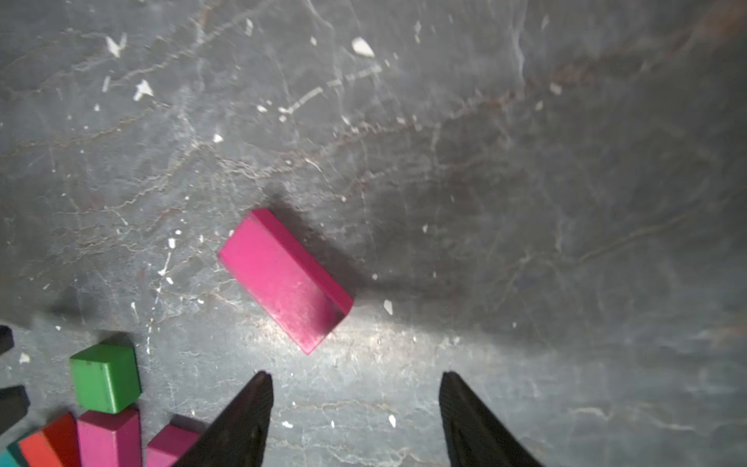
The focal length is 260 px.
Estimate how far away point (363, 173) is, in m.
0.114
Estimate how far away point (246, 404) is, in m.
0.075
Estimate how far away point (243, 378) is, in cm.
14.5
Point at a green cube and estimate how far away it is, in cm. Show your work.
Pixel: (104, 376)
Endpoints: (98, 342), (116, 413)
Apparent size = sqrt((116 - 98)^2 + (413 - 342)^2) = 73 px
Real size: about 4.1 cm
Distance = focal length * real size / apparent size = 260 * 4.1 / 73 = 14.6 cm
